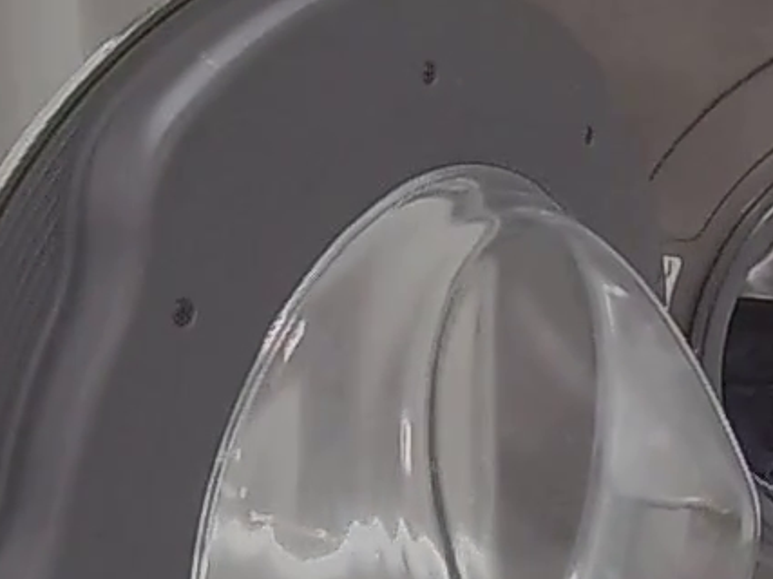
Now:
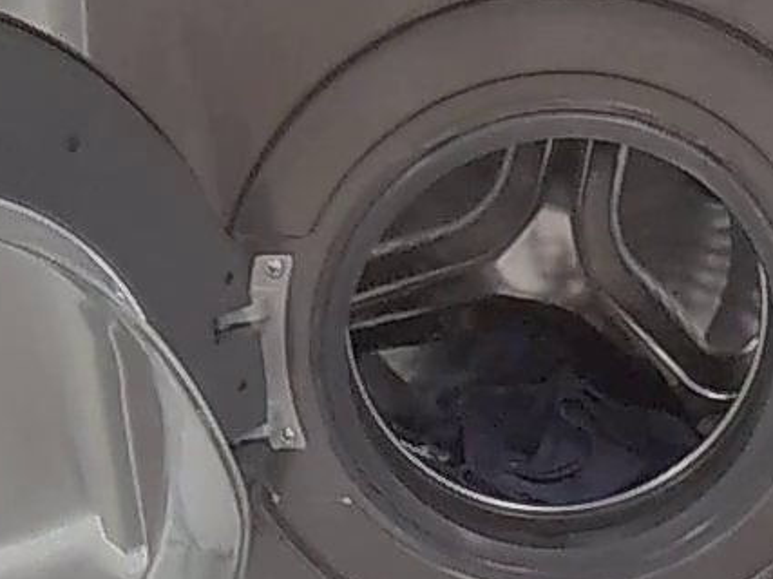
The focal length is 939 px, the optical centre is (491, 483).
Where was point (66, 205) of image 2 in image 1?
[575, 198]
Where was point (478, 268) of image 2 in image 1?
[732, 271]
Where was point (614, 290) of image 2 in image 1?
out of view
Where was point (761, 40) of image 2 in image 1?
out of view
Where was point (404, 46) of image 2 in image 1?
out of view
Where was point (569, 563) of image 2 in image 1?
out of view
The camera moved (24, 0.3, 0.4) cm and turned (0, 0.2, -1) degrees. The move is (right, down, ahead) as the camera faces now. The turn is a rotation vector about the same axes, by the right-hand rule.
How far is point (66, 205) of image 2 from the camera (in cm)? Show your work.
Same point in image 1: (575, 198)
Lens distortion: too large to triangulate
Depth by eye ≈ 41.3 cm
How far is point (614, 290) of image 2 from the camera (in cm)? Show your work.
Same point in image 1: out of view, so can't triangulate
Depth by eye ≈ 86.4 cm
